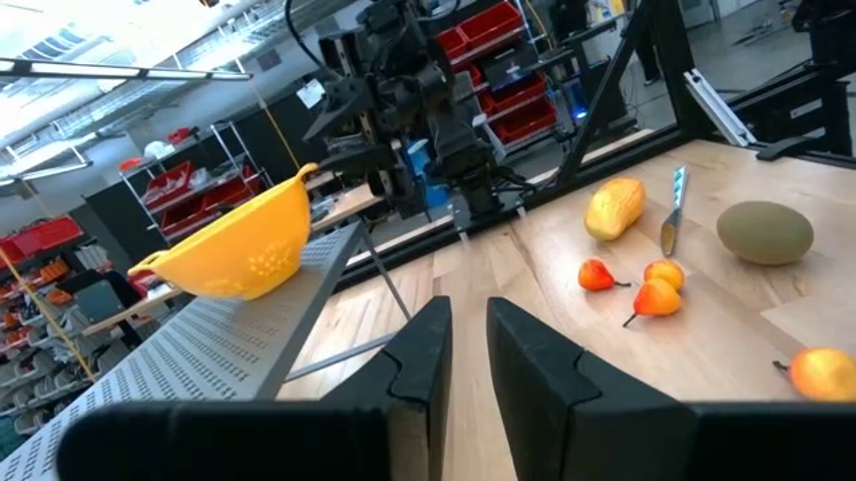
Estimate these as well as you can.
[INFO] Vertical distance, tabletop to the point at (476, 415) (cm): 0.0
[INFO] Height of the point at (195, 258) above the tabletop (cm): 21.6
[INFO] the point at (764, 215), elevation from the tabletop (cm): 4.6
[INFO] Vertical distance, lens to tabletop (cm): 25.2
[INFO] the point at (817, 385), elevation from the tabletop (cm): 2.3
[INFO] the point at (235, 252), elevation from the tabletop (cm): 20.6
